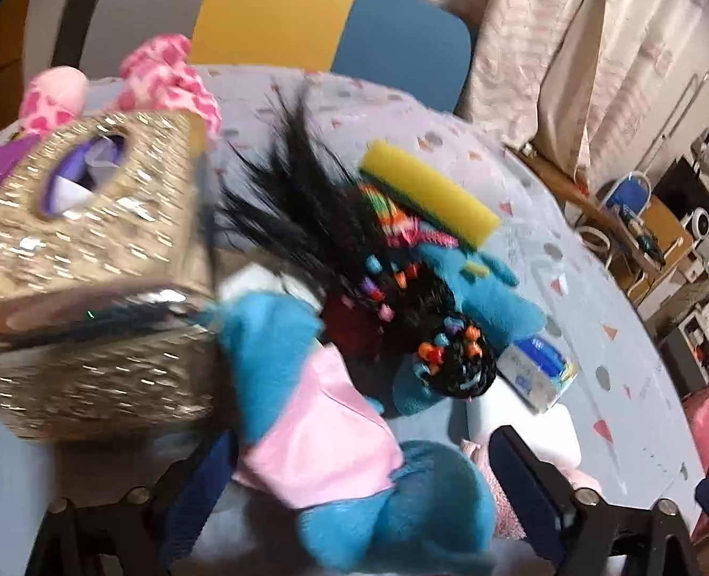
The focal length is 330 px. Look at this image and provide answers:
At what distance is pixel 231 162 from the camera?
1.052 ft

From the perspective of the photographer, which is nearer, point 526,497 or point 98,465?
point 526,497

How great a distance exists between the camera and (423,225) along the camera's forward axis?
0.658 feet

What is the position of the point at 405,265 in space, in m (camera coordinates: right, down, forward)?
(0.027, -0.012, 0.169)

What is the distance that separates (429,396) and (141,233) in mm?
145

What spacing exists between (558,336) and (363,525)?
0.29m

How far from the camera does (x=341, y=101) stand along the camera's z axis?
52.5cm

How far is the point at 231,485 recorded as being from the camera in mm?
124

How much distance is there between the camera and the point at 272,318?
9.1cm

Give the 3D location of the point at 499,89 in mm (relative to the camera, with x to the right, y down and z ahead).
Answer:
(420, -615, 772)

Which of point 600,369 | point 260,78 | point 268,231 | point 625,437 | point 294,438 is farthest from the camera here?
point 260,78

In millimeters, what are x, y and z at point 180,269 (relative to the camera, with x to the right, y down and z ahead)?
(-51, -7, 86)

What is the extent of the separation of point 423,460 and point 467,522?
0.03m

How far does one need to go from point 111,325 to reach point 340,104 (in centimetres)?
55.7

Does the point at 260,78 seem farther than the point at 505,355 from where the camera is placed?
Yes

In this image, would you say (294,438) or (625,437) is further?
(625,437)

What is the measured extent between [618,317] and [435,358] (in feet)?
1.47

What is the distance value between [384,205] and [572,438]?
0.21m

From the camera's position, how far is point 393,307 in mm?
157

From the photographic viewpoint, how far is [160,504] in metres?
0.05

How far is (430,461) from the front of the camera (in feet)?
0.34

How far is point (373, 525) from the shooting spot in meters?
0.09

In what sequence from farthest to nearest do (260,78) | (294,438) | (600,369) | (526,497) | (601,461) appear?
(260,78) > (600,369) > (601,461) > (294,438) > (526,497)
